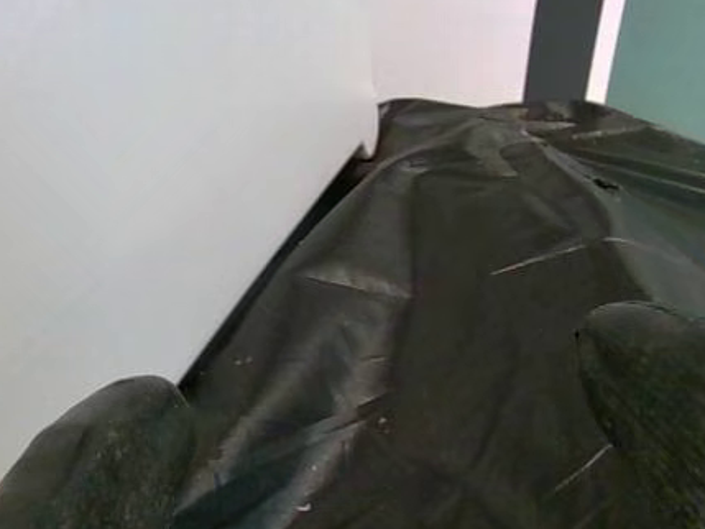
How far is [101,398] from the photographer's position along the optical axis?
0.272 ft

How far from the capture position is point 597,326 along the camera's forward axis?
0.098 m

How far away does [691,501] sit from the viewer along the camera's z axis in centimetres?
7.3

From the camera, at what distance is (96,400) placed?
8.2 cm

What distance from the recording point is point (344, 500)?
195mm

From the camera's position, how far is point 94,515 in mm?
66

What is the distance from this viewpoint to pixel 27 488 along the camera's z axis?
0.065 metres
